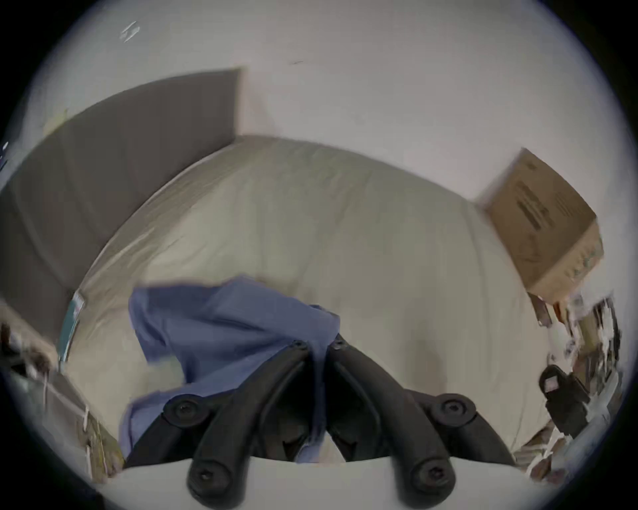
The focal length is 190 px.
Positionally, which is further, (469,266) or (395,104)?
(395,104)

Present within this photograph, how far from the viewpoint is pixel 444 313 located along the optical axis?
1.157 ft

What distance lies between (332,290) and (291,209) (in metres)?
0.238

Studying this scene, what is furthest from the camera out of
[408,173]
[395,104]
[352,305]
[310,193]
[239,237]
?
[408,173]

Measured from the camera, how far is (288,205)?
47.8cm

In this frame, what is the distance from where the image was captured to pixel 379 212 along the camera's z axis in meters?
0.539

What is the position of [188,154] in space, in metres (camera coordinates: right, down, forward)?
(-0.484, -0.377, 0.527)

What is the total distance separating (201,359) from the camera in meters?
0.204

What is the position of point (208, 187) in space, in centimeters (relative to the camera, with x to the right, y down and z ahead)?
(-32.7, -20.2, 47.4)

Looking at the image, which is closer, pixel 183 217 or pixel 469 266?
pixel 183 217

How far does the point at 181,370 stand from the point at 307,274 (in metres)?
0.279

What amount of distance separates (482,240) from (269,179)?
2.856 feet

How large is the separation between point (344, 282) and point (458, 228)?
574 mm

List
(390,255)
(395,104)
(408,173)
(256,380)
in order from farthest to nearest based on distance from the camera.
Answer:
(408,173), (395,104), (390,255), (256,380)

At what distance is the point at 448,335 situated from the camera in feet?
1.049

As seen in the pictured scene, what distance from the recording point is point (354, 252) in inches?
16.26

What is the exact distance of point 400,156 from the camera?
0.799 m

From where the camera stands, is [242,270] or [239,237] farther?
[239,237]

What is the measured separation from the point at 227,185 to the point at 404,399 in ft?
1.957

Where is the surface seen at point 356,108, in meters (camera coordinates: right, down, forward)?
(0.168, -0.663, 0.672)

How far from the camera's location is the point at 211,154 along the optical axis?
2.040 ft

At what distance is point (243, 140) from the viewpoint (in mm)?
754

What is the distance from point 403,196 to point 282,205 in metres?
0.461
